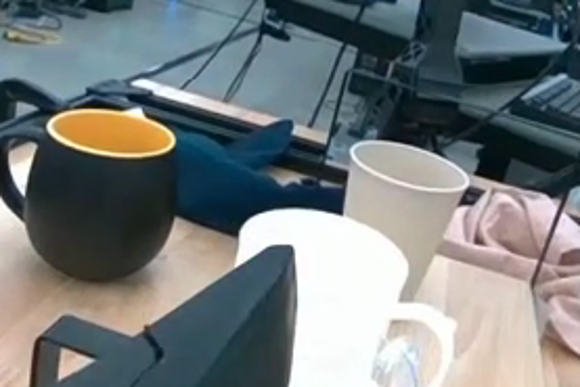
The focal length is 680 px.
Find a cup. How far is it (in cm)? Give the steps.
Position in the image: (95, 210)
Edges: (84, 109), (84, 279)
Apparent size = 279 - 109 = 170 px
Physical size: about 12.6 cm
Distance = focal length * physical size / apparent size = 680 * 12.6 / 170 = 50.4 cm
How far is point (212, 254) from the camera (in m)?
0.590
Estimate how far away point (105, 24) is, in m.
4.788
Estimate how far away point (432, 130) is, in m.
0.808
